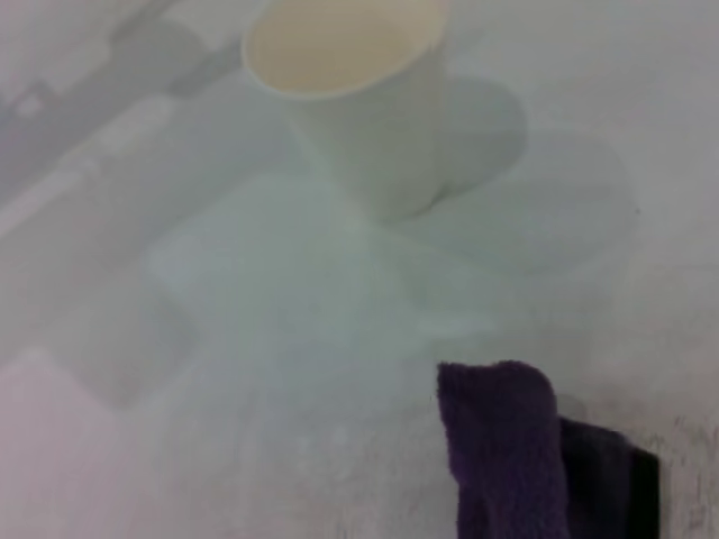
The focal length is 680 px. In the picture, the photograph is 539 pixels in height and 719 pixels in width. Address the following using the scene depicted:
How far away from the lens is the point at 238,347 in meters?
0.288

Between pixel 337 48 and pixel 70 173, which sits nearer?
pixel 337 48

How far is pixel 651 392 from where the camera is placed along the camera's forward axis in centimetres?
23.4

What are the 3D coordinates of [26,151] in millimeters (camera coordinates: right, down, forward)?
(-196, -69, 396)

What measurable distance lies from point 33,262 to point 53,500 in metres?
0.129

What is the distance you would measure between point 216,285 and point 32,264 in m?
0.108

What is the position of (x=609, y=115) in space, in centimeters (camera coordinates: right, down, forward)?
(10.6, -6.8, 29.9)

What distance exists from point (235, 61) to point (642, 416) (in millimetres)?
288

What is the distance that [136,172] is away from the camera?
36.3 cm

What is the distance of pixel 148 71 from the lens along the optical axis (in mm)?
408

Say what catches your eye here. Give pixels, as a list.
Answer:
- rag (507, 460)

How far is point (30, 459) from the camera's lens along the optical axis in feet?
0.935

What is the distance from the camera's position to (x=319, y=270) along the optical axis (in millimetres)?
298

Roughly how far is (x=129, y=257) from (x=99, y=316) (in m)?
0.032

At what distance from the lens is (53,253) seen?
347 mm

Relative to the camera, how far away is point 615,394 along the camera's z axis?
0.236 metres
